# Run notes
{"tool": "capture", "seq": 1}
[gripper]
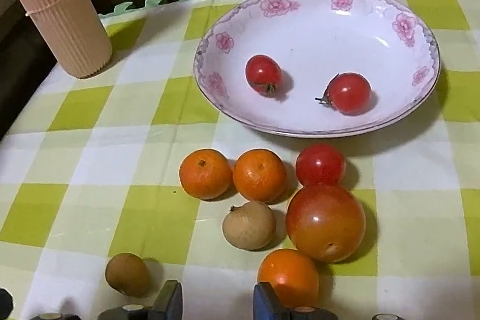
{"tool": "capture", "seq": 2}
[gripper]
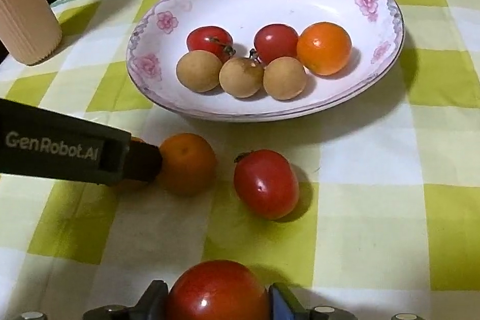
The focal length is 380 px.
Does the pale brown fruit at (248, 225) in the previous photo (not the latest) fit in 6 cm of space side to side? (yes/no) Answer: yes
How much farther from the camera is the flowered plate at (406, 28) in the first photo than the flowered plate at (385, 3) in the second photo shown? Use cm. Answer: 4.2 cm
